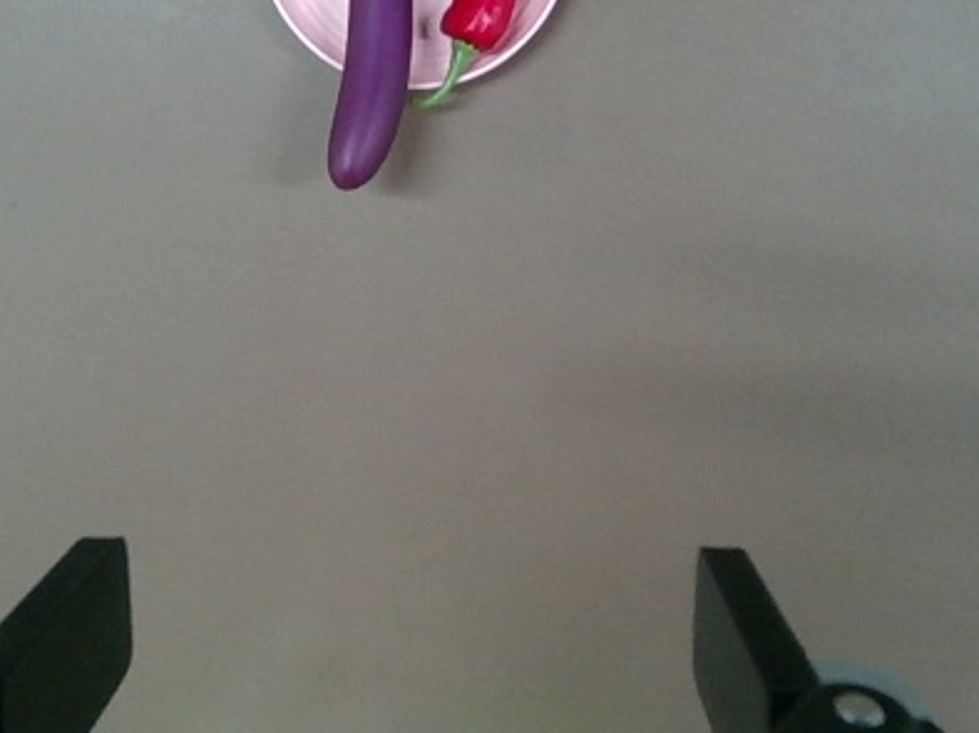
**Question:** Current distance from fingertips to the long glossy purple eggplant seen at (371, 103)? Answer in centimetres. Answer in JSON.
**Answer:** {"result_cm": 43.6}

